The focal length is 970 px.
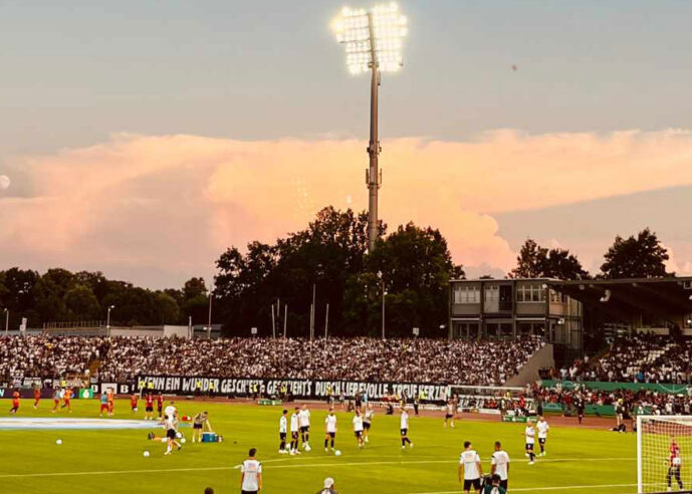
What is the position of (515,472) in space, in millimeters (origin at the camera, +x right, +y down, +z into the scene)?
(6411, 8518, 36675)

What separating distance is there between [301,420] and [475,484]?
49.6 ft

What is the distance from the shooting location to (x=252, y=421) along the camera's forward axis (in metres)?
64.3

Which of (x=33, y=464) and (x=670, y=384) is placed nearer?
(x=33, y=464)

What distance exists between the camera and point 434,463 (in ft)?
130

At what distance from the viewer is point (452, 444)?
161ft

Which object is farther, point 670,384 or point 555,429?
point 670,384

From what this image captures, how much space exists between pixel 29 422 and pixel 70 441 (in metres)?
14.7

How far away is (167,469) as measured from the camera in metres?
35.5

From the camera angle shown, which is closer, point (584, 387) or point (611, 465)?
point (611, 465)

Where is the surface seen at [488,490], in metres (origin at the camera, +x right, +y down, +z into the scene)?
(2.84, 4.85, 19.32)

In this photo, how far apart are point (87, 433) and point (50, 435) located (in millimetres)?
2250

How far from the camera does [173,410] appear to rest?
4075 cm

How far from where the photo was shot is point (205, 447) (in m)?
44.2

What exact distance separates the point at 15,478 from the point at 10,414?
3745cm

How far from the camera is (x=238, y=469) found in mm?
35950

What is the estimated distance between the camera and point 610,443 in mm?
52046

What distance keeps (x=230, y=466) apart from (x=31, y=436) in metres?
16.8

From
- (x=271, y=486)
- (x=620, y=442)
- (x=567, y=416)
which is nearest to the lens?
(x=271, y=486)

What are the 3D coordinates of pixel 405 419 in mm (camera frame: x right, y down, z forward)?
(2717, 7900, 44506)

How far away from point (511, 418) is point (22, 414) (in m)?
34.8

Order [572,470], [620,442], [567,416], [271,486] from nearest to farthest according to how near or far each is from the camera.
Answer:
[271,486] < [572,470] < [620,442] < [567,416]

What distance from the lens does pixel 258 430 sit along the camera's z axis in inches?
2217
